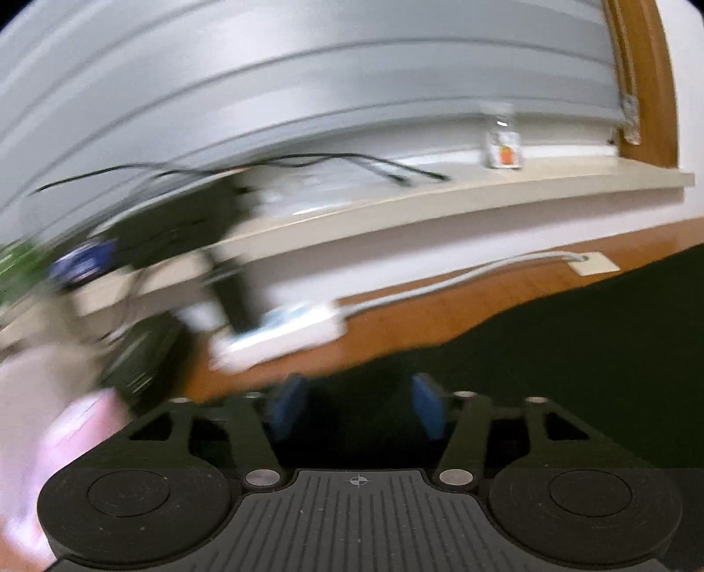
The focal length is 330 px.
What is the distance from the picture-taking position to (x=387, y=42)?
0.30 metres

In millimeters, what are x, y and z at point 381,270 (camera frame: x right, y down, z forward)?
(26, -36, 378)

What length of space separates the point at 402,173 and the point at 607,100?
16.38 inches

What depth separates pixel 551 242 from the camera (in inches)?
15.45

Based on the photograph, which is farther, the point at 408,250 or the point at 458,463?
the point at 408,250

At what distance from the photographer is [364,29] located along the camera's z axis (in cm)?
29.1

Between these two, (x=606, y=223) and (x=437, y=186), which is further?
(x=606, y=223)

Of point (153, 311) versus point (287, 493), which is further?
point (153, 311)

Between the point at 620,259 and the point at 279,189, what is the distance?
0.44 metres

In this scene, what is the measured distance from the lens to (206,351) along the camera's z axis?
330mm

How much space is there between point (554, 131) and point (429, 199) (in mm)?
306

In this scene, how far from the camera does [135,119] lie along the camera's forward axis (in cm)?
29.1

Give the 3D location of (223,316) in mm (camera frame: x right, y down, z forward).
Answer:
(-125, 13, 288)

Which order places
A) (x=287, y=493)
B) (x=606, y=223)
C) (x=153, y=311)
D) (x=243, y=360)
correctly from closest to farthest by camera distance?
(x=287, y=493) < (x=243, y=360) < (x=153, y=311) < (x=606, y=223)

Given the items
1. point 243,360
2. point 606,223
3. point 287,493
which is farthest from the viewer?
point 606,223

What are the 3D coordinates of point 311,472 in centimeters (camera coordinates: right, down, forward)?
(-1.0, 3.4, 6.0)

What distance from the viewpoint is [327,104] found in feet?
1.09

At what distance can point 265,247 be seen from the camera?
0.988 ft

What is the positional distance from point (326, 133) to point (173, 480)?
0.38 m

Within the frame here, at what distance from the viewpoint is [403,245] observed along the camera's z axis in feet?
1.21

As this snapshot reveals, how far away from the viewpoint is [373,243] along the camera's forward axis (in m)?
0.36

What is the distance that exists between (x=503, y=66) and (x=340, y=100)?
0.749 feet

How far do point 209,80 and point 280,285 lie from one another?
0.26m
